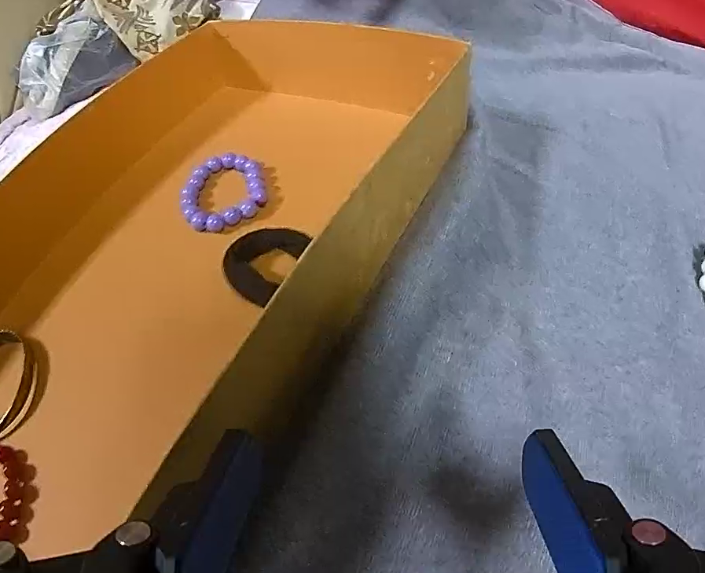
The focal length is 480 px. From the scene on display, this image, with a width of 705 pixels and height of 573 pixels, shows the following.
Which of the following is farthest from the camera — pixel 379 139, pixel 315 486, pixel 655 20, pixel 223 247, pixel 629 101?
pixel 655 20

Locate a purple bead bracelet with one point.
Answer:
[224,191]

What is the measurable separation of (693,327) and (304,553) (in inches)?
7.77

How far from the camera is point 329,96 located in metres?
0.32

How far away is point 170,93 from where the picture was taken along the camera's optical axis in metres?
0.30

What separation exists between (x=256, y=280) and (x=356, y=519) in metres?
0.11

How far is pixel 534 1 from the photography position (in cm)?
41.3

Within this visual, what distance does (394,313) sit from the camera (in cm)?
19.0

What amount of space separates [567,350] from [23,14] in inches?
27.29

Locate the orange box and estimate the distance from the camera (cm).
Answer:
[372,214], 18.4 cm

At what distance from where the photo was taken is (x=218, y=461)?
0.10 metres

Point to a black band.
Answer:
(262, 266)

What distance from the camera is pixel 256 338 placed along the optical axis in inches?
5.37

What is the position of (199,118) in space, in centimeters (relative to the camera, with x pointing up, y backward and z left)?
(12.2, -32.4, 11.2)

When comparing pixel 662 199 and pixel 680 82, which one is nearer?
pixel 662 199

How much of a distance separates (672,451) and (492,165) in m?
0.18

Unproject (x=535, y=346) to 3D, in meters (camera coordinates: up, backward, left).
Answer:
(-0.025, -0.195, -0.078)

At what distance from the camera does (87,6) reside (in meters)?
0.44

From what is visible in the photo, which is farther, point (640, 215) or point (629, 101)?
point (629, 101)

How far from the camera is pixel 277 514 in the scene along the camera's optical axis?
14.3 centimetres
